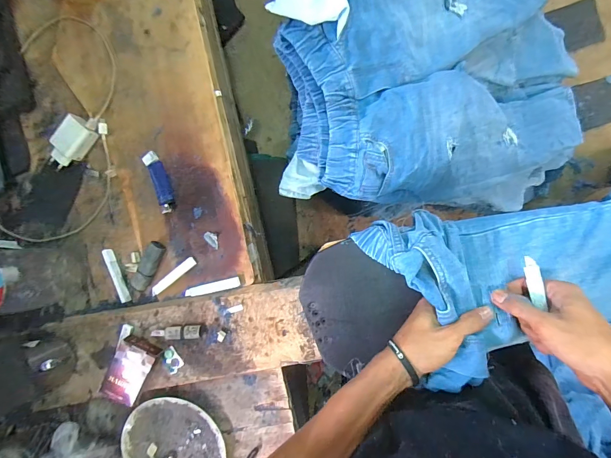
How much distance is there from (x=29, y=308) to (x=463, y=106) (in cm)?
79.9

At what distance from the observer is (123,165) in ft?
1.825

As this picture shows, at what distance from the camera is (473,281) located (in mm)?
385

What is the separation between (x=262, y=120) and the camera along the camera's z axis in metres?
1.270

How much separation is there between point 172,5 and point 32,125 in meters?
0.316

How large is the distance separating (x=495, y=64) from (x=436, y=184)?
1.390 ft

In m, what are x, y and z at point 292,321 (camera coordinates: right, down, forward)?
(-0.016, 0.138, 0.489)

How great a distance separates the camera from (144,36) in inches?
21.45

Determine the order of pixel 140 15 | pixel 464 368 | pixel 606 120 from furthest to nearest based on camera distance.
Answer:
1. pixel 606 120
2. pixel 140 15
3. pixel 464 368

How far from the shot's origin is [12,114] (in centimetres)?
60.6

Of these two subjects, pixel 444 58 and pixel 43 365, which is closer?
pixel 43 365

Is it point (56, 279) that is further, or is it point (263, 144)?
point (263, 144)

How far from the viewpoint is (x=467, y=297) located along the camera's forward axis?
0.365 m

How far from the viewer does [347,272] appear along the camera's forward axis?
45.1 cm

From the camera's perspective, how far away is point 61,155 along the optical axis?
563mm

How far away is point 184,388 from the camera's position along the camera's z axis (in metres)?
0.543

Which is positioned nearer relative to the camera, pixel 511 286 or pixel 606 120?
pixel 511 286

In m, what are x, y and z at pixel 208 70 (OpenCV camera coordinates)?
(-0.146, -0.244, 0.529)

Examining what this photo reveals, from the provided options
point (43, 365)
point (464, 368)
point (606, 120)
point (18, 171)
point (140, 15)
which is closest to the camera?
point (464, 368)

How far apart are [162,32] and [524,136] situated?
0.794 m

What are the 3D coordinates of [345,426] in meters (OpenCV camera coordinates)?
(0.044, 0.207, 0.335)

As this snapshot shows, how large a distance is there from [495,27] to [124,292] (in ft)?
2.818

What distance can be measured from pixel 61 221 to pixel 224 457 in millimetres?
478
